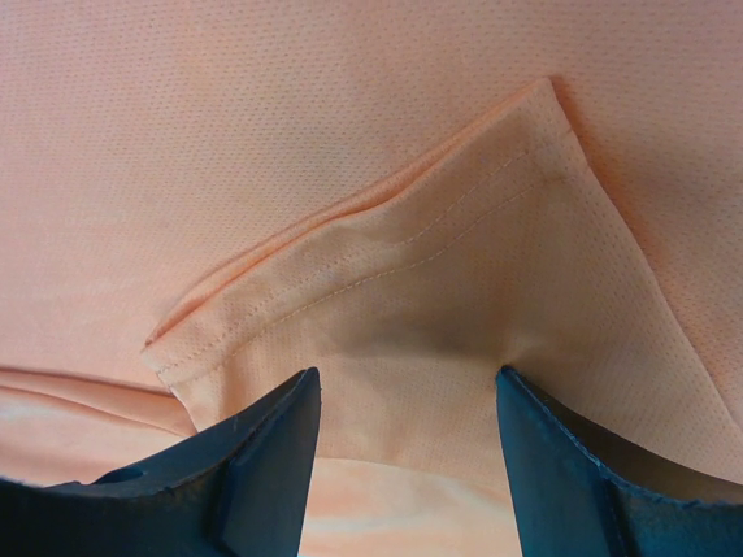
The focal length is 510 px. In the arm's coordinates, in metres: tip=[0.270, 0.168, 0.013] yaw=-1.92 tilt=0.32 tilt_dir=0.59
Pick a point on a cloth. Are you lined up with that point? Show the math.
Cloth: pixel (404, 198)
Where the gripper would land: (414, 366)
Offset right in the picture ≈ -0.002 m
Offset up in the picture ≈ 0.055 m
Picture right, in the arm's axes = (cos(yaw), sin(yaw)) = (cos(-1.92), sin(-1.92)) = (-0.342, -0.940)
Picture up, in the arm's axes = (-sin(yaw), cos(yaw)) = (0.940, -0.342)
Move = offset right · picture right + offset up · picture up = -0.002 · (-0.342, -0.940) + 0.055 · (0.940, -0.342) = (0.052, -0.017) m
New position = tip + move = (0.270, 0.168) + (0.052, -0.017) = (0.322, 0.151) m
Length of the move = √(0.052² + (-0.017)²) = 0.055 m
Lined up (within 0.02 m)? 0.055 ≥ 0.02, so no
